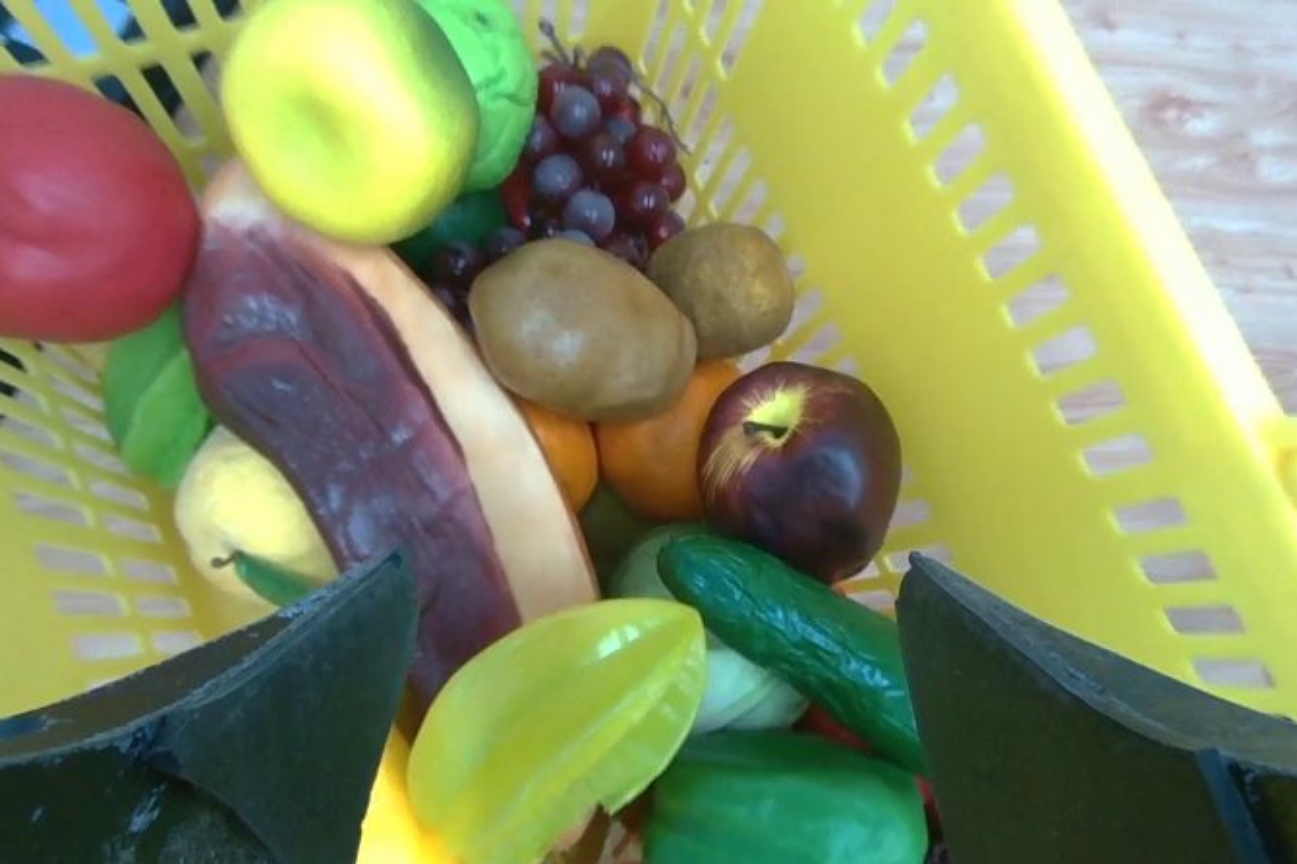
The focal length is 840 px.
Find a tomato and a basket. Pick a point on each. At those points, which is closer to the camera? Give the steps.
Tomato: at (66, 223), depth: about 24.2 cm
Basket: at (1176, 517), depth: about 21.3 cm
Compare the depths: 21.3 < 24.2
Closer: basket
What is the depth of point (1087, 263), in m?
0.209
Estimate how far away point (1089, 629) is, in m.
0.255
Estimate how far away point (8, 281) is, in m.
0.243
